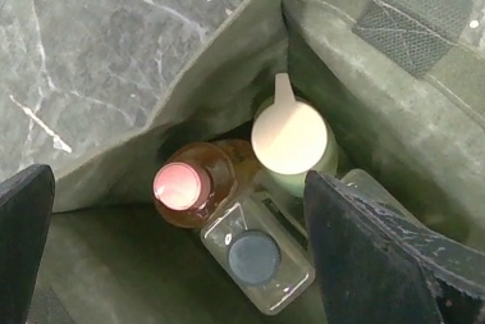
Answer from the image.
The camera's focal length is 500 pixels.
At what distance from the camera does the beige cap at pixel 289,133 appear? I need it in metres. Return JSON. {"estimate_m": 0.320}
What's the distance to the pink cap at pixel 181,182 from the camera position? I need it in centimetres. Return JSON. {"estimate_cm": 31.3}
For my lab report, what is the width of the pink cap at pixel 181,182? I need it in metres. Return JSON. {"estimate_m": 0.036}
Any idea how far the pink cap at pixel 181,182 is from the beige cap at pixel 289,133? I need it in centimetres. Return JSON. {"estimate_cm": 7.6}
